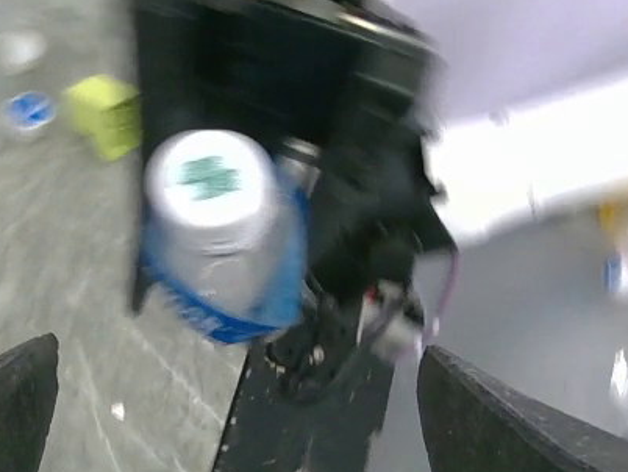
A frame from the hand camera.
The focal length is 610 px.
Would the white bottle cap at (210, 178) take up less of the picture if it were relocated to the yellow-green block at (102, 103)'s position? yes
In which direction, rightward or leftward from the camera, would a sideways sweep of the yellow-green block at (102, 103) bring it into contact with the white bottle cap at (210, 178)? rightward
Which word wrongly describes where the yellow-green block at (102, 103) is relative to the white bottle cap at (210, 178), right or left? right
If objects in the photo were listed from top to bottom, which of the white bottle cap at (210, 178) or the yellow-green block at (102, 103) would come earlier? the yellow-green block
